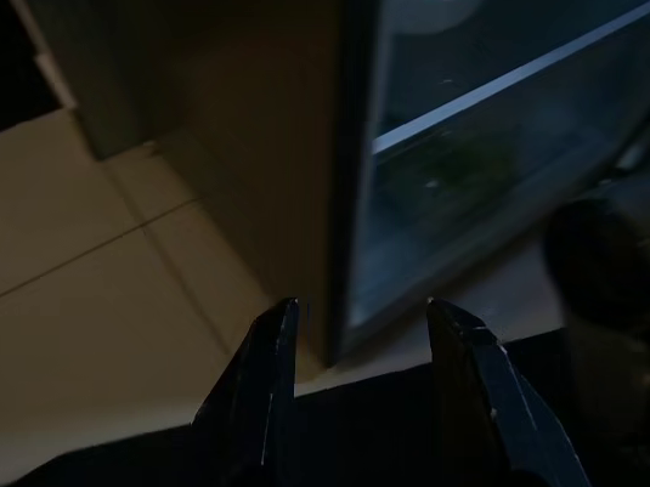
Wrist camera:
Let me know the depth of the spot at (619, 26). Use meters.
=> 0.463 meters
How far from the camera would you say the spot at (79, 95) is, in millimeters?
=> 697 millimeters
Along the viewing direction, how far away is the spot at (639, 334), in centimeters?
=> 31.3 centimeters
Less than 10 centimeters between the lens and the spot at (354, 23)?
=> No
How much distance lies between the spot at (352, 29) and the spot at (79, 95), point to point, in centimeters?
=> 58.8 centimeters
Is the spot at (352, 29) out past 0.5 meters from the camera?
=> No
